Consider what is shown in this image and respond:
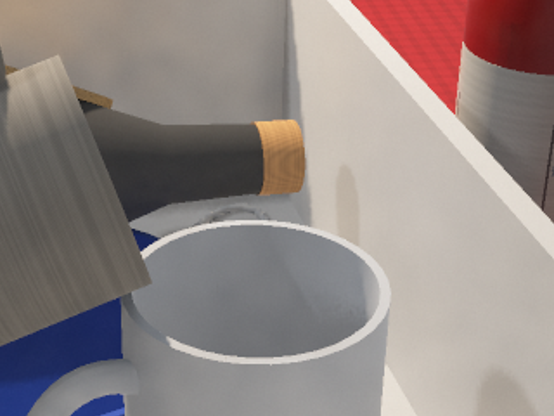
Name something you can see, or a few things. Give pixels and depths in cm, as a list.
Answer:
- bottle (549, 40): 50.6 cm

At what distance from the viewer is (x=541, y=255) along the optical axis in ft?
1.260

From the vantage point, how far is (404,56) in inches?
32.41

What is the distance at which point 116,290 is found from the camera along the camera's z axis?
0.353m

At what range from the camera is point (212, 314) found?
423mm

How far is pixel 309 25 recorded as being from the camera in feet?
1.927

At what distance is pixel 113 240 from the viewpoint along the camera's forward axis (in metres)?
0.337

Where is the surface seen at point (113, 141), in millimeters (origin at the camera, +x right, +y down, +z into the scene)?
(-62, -25, 505)

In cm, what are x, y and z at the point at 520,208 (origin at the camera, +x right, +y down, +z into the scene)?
(7.3, 0.0, 40.2)

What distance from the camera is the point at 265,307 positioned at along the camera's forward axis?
0.425 meters

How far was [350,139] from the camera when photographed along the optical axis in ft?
1.792
